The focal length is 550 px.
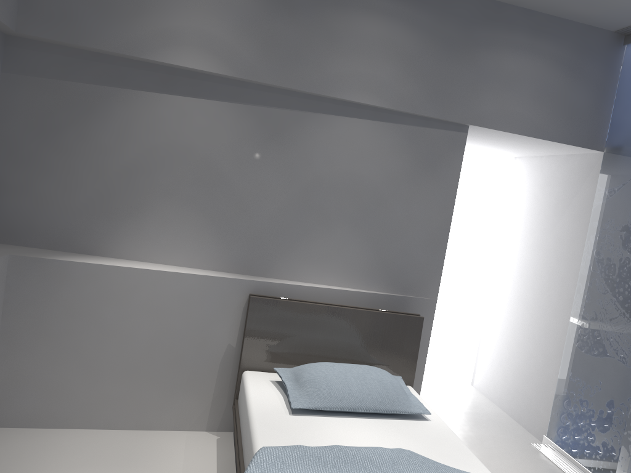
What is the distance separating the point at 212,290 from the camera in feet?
9.94

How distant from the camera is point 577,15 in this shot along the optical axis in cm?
331

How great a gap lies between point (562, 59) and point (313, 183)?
1.75 meters

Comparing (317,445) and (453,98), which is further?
(453,98)

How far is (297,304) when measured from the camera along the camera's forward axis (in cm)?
307

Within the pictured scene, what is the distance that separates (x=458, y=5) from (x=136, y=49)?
1863 millimetres

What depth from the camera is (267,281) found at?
10.3ft

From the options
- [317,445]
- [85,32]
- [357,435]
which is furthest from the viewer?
[85,32]

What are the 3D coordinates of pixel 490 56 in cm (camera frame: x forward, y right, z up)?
(331, 106, 109)

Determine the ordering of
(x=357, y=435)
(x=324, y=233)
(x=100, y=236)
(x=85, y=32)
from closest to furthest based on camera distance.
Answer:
(x=357, y=435), (x=85, y=32), (x=100, y=236), (x=324, y=233)

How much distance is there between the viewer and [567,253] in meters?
3.77

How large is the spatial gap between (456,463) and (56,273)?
6.94 feet

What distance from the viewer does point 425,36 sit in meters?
3.21

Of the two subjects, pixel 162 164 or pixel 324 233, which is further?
pixel 324 233

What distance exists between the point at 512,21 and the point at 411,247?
1.50 meters

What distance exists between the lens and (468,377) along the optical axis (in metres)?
5.00

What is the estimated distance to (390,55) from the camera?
3.18m

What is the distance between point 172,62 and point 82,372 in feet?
5.63

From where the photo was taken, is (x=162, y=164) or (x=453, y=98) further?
(x=453, y=98)

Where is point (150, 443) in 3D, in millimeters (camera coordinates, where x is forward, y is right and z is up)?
(2891, -875, -1094)

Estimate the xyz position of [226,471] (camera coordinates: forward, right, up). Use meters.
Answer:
(2.73, -0.45, -1.18)

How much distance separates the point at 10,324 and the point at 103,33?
1.57 m

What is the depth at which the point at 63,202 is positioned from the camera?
299cm
